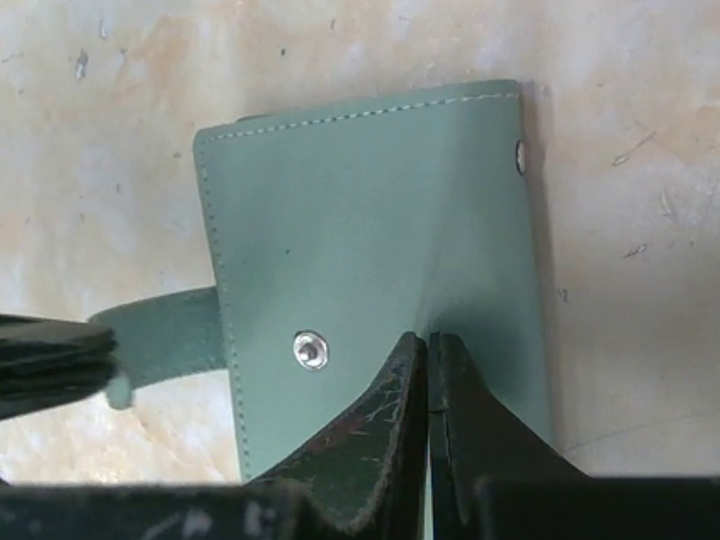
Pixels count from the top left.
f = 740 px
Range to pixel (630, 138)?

13.3 centimeters.

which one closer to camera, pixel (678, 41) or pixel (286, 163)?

Pixel (678, 41).

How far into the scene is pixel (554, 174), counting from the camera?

14.3 centimeters.

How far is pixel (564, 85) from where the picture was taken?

13.9 centimeters.

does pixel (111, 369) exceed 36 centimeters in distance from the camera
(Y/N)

N.

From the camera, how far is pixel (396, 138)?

15.3 centimeters.

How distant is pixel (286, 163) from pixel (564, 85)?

6.5 centimeters.

